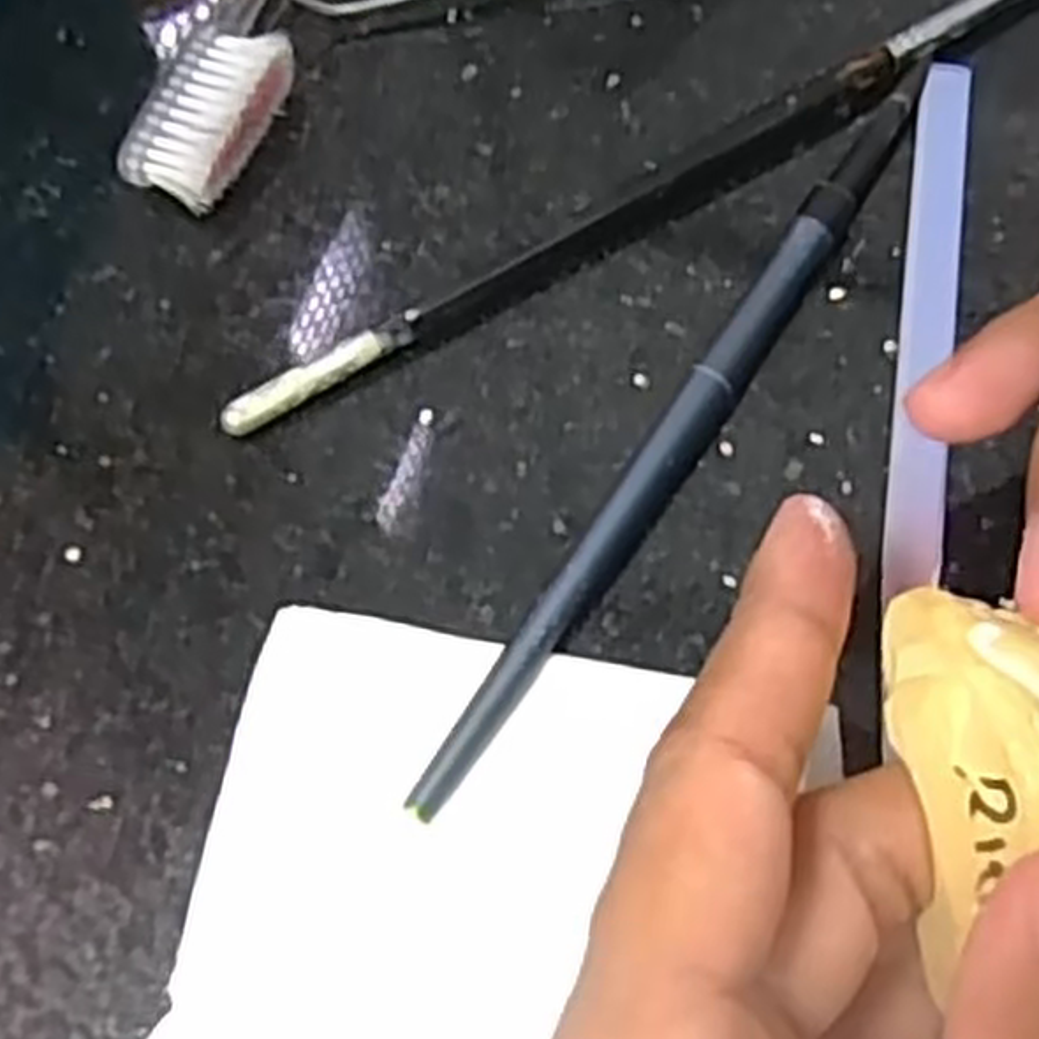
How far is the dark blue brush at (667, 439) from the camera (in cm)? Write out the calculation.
Edges: (912, 95), (421, 826)
Physical size parallel to the image plane ≈ 14.8 cm
Size in the image = √((912 - 421)² + (826 - 95)²) = 881 px
Focal length ≈ 1330 px
Distance from the camera = focal length · physical size / size in the image = 1330 · 14.8 / 881 = 22.3 cm
